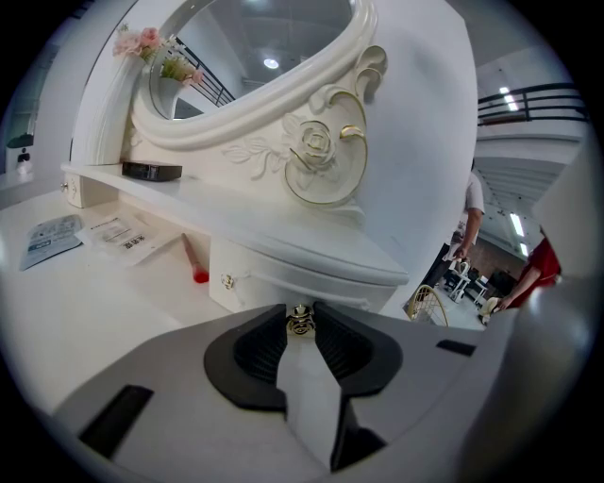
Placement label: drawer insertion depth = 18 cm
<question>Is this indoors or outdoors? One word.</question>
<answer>Indoors</answer>
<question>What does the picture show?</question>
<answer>A gripper is at a drawer knob on an ornate white dressing table with a mirror, with flowers and a few small items on it and people in the background.</answer>
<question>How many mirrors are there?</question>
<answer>One mirror</answer>
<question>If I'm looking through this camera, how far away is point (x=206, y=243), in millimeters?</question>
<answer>197 mm</answer>
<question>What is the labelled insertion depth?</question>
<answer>18 cm</answer>
